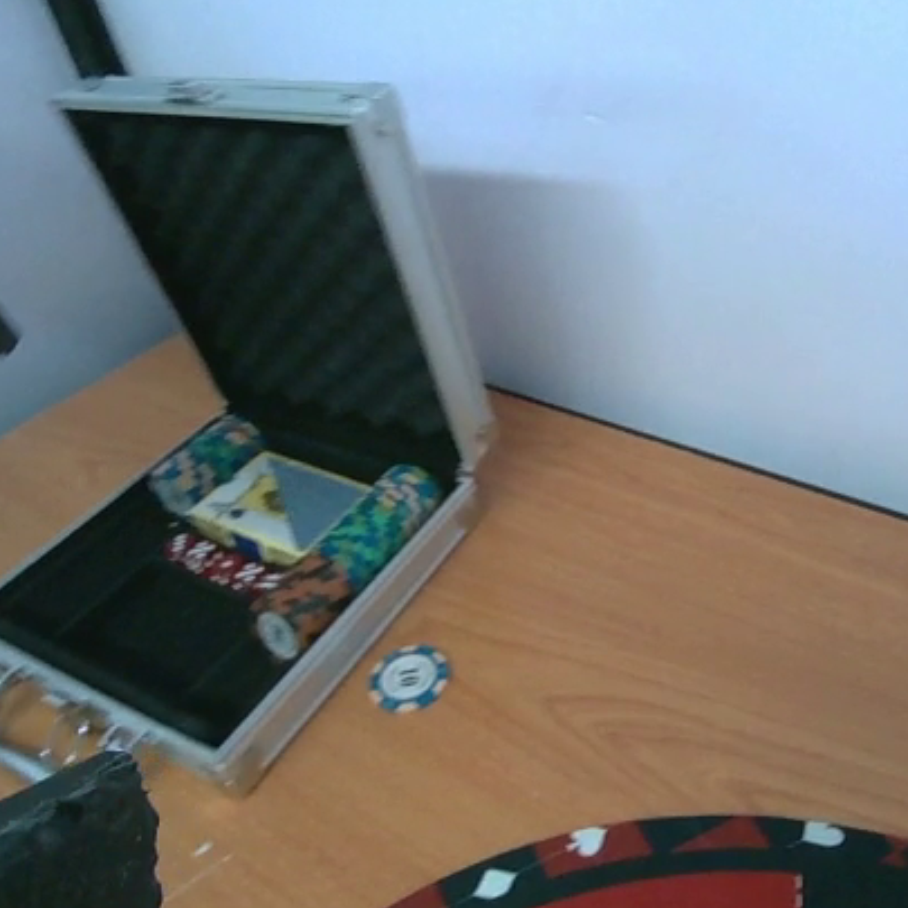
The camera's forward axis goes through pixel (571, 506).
Question: what's the x/y/z offset of the chip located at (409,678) from the fingertips in inches? camera axes: x right, y down, z forward
Answer: [-3.2, 2.1, 13.5]

